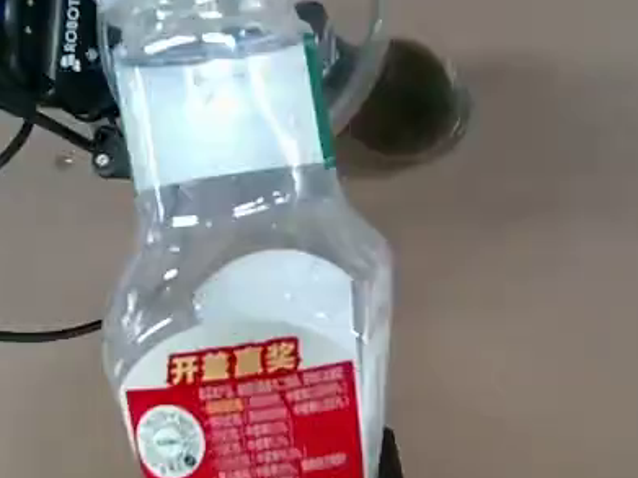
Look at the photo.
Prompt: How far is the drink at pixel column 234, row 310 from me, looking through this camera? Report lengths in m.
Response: Somewhere near 0.108 metres.

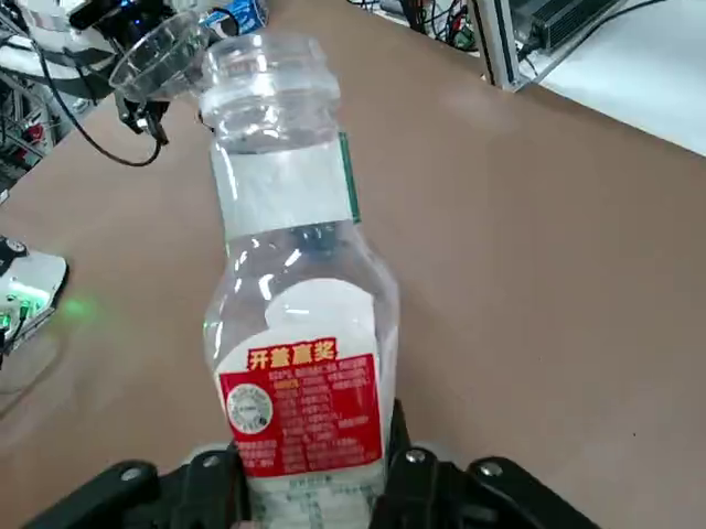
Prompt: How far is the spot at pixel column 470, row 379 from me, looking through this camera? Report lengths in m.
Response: Somewhere near 0.511 metres.

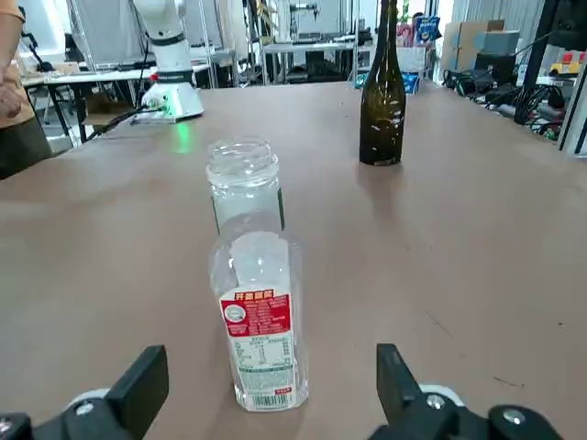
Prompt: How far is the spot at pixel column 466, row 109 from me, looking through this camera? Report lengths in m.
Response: Somewhere near 1.113 metres.

